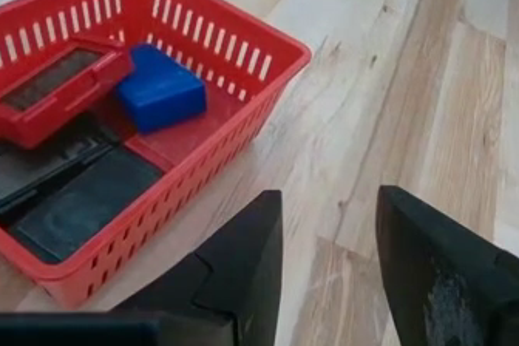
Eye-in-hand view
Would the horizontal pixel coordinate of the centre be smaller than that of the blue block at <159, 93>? no
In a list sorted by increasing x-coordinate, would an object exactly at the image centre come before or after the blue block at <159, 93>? after
